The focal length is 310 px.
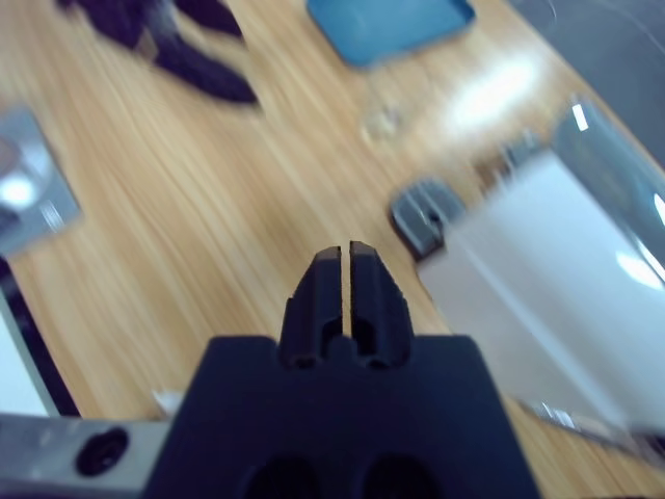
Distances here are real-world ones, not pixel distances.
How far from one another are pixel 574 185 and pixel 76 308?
465 millimetres

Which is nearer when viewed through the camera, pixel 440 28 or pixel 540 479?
pixel 540 479

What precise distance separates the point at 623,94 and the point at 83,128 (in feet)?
7.069

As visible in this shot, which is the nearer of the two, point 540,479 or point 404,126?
point 540,479

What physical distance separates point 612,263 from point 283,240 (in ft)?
0.999

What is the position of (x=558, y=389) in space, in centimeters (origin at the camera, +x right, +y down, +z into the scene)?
(17.2, 9.9, 24.2)

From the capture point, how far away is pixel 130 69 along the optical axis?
1.372 ft

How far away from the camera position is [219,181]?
0.388m

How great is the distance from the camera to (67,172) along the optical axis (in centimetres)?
37.4

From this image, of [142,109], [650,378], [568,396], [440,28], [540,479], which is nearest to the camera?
[650,378]

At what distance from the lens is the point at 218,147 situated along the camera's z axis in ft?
1.312

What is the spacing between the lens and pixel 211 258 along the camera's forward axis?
0.363 m

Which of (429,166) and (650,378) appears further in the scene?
(429,166)

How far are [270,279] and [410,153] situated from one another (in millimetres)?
253

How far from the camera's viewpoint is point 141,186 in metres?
0.378

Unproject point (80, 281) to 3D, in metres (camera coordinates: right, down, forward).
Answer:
(-0.294, 0.019, 0.345)

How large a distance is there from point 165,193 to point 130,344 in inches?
7.08

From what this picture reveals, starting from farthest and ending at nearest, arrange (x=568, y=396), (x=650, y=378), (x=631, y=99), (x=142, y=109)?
1. (x=631, y=99)
2. (x=142, y=109)
3. (x=568, y=396)
4. (x=650, y=378)

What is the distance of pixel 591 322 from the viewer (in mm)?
190

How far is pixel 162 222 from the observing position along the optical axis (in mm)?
369

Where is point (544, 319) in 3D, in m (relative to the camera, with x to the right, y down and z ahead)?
(0.143, 0.039, 0.216)

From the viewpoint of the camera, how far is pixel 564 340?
0.211 metres

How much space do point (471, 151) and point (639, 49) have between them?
82.28 inches
